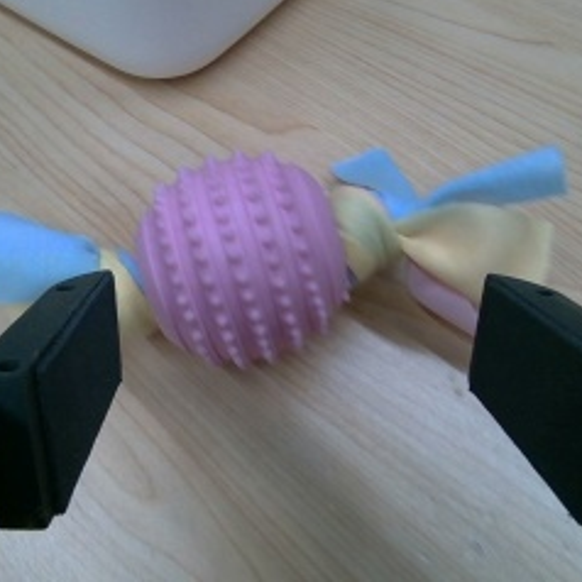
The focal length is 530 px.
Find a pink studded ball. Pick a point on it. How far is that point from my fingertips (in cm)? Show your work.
Where the fingertips would meet: pixel (293, 319), depth ≈ 11.2 cm
Pink studded ball: pixel (238, 243), depth ≈ 12.2 cm
Ahead = object depth - fingertip depth = 12.2 - 11.2 = 1.0 cm
Right of the fingertips ≈ -1.2 cm
Down from the fingertips ≈ -1.7 cm
Distance = sqrt(ahead^2 + right^2 + down^2) = sqrt(1.0^2 + (-1.2)^2 + (-1.7)^2) = 2.3 cm
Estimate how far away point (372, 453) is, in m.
0.15
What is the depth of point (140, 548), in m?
0.14
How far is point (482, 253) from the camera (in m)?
0.14
